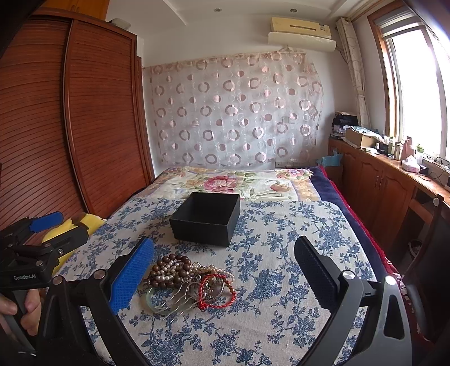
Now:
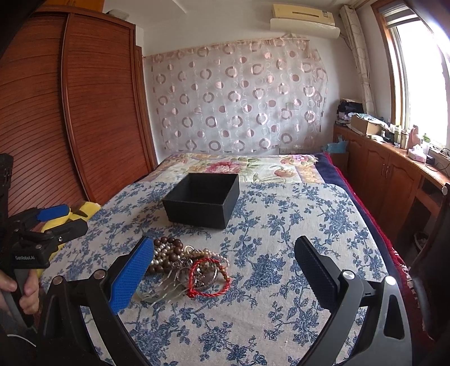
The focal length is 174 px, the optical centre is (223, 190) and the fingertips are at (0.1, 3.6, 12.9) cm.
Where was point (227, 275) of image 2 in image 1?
[233, 289]
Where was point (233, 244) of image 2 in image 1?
[236, 261]
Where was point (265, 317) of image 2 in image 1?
[268, 324]
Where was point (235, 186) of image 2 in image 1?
[237, 206]
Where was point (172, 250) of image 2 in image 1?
[181, 267]
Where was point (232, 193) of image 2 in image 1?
[234, 213]
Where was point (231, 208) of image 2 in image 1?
[233, 227]
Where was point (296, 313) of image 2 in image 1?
[295, 320]
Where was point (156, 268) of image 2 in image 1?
[167, 283]
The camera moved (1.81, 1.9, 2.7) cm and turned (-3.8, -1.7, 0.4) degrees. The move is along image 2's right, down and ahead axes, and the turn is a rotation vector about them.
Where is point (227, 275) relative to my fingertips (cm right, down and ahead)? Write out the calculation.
In image 1: (233, 289)
Lens distortion: too large to triangulate
Depth by eye ≈ 22.5 cm
Right of the camera ≈ 0.5 cm
Down from the camera ≈ 12.1 cm
Offset = (right, down, depth) - fingertips = (0.5, 12.1, 22.5) - (0.1, 3.6, 12.9) = (0.4, 8.5, 9.6) cm
Between the fingers? no
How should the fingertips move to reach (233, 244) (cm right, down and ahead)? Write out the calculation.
In image 1: (236, 261)
Lens distortion: small
Without the rotation = (236, 261) rotated by (3.8, 1.7, -0.4) degrees = (241, 248)
Disparity in x = 241 - 233 = 8 px, too small to triangulate
Depth by eye ≈ 28.6 cm
Right of the camera ≈ 1.6 cm
Down from the camera ≈ 9.3 cm
Offset = (right, down, depth) - fingertips = (1.6, 9.3, 28.6) - (0.1, 3.6, 12.9) = (1.5, 5.7, 15.7) cm
Between the fingers? no
